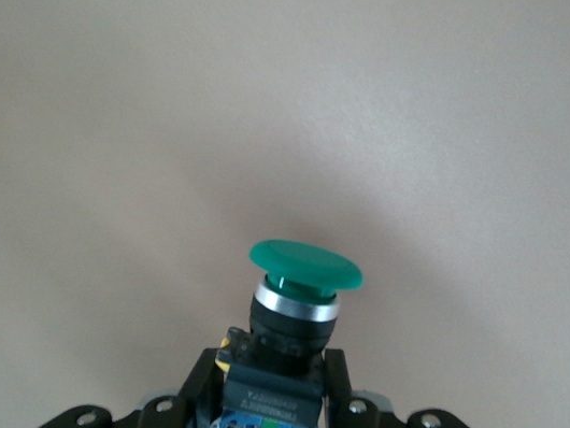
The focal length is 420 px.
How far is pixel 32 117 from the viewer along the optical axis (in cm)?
37.9

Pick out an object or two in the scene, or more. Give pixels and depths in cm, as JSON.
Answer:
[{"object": "round green cap", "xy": [307, 264], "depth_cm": 13.5}]

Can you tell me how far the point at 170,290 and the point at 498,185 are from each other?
0.288 m

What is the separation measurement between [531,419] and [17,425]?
1.570 ft

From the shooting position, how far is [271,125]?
342mm

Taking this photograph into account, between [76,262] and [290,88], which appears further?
[76,262]

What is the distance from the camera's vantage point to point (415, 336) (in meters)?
0.339

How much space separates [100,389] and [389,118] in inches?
14.18

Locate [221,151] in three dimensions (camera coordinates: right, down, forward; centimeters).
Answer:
(-5.3, -5.2, 35.2)

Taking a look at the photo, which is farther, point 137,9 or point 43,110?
point 43,110

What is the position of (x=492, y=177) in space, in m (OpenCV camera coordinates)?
(0.161, -0.028, 0.316)

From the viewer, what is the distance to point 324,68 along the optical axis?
0.330m

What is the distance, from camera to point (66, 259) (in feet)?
1.272

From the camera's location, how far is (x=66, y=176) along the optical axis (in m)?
0.379

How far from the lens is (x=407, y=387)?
34.4 cm

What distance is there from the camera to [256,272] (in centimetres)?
35.7

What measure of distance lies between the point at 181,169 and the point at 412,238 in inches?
7.93

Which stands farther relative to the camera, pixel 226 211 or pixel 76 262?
pixel 76 262
